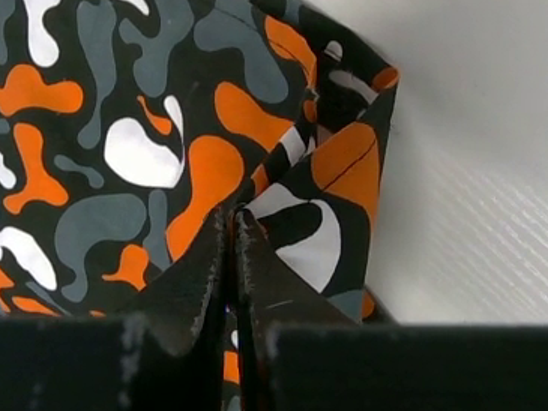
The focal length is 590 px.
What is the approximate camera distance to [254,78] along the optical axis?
222mm

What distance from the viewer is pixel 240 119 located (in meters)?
0.23

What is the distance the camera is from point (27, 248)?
1.159ft

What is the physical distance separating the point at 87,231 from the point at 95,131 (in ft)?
0.20

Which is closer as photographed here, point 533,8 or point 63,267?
point 533,8

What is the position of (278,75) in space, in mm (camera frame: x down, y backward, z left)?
(-48, -217, 0)

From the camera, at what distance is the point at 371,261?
0.26 metres

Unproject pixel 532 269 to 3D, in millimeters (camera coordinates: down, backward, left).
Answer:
(22, -222, -91)

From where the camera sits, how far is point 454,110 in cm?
21.4

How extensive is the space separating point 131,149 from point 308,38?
10.8 cm

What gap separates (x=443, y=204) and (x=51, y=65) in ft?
0.64

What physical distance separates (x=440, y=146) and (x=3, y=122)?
0.24 m

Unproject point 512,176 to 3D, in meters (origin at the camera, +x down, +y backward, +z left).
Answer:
(-0.010, -0.212, -0.081)

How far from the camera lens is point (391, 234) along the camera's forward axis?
0.25 m

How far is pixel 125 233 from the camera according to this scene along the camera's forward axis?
0.30 meters

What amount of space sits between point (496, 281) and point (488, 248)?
0.01 metres

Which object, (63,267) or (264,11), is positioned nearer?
(264,11)

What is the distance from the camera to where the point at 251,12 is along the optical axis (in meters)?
0.22

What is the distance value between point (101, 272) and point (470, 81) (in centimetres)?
21.3

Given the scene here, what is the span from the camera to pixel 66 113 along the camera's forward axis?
29.2 centimetres
